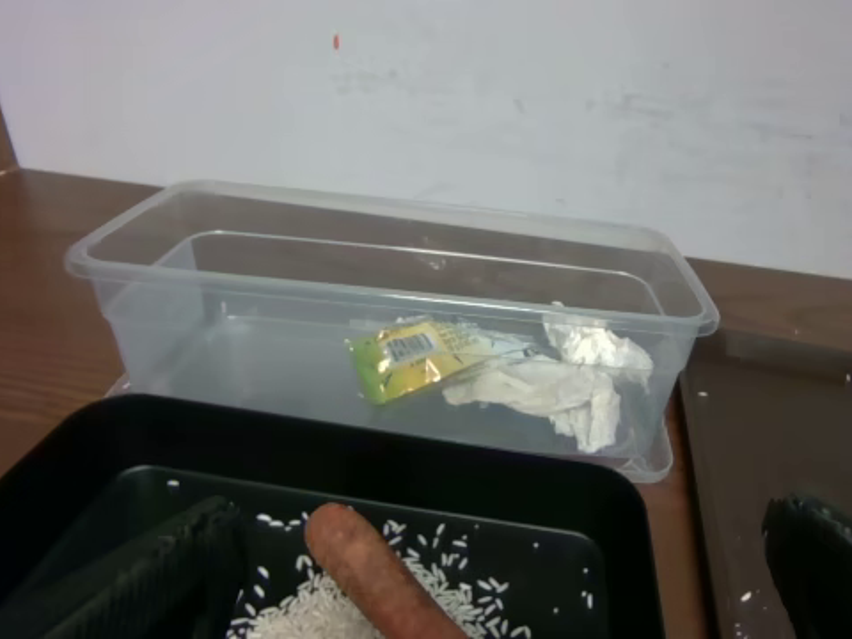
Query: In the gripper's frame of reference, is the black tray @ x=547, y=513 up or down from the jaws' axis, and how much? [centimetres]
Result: Move the gripper 14.2 centimetres down.
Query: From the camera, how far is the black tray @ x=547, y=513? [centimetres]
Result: Depth: 28.9 centimetres.
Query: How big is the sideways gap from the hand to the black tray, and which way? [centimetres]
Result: It comes to 2.3 centimetres right.
